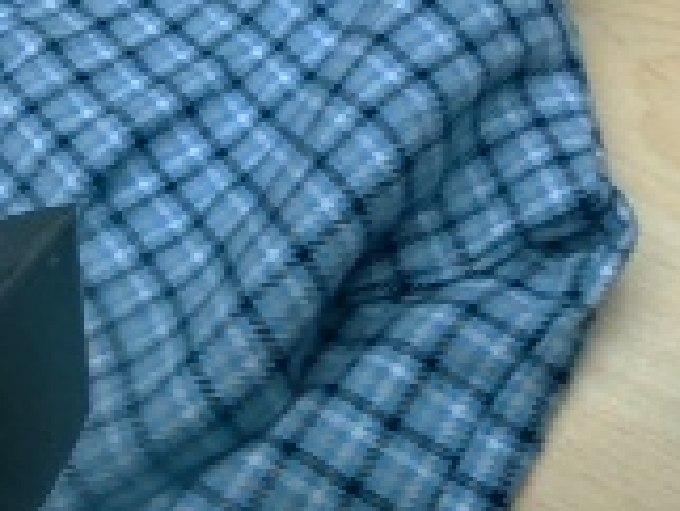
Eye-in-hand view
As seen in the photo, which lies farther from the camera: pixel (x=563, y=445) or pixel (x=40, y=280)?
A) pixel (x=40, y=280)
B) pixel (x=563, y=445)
B)
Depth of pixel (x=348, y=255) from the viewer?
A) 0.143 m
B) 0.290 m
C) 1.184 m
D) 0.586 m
A)
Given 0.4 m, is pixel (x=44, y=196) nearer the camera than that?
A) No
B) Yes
B)
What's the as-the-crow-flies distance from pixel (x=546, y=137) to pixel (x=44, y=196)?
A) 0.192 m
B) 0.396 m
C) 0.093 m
C)
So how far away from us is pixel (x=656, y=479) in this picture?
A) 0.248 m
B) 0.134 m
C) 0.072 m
B)
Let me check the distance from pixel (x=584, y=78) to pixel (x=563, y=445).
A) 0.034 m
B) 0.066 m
B)
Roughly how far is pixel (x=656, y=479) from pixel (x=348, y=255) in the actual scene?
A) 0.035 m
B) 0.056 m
B)
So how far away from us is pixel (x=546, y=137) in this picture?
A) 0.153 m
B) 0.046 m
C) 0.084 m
A)
